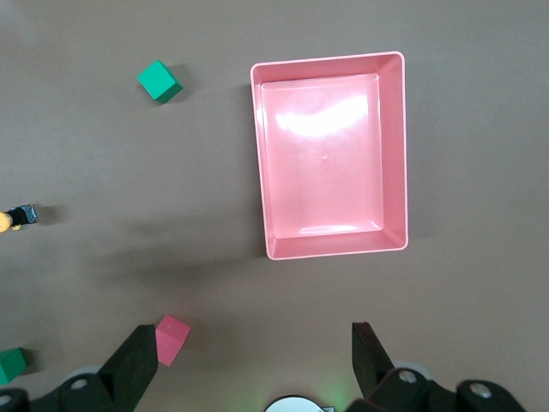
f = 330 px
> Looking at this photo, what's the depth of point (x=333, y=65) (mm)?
547 mm, roughly.
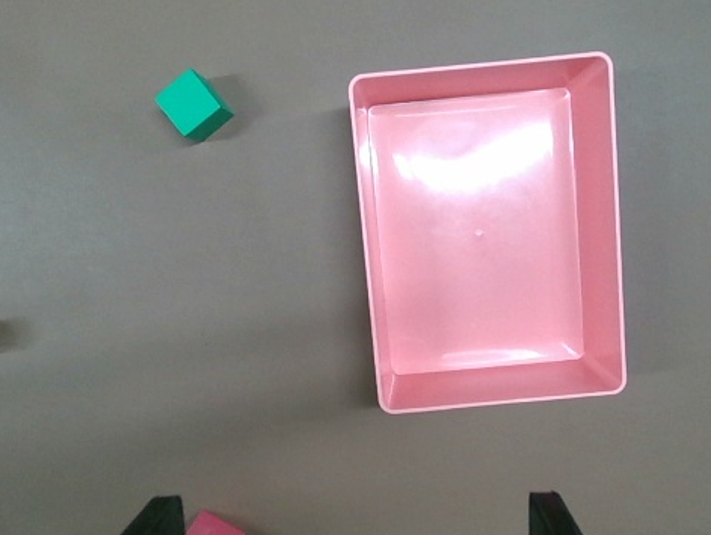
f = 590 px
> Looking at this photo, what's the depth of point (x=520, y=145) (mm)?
624 mm, roughly.
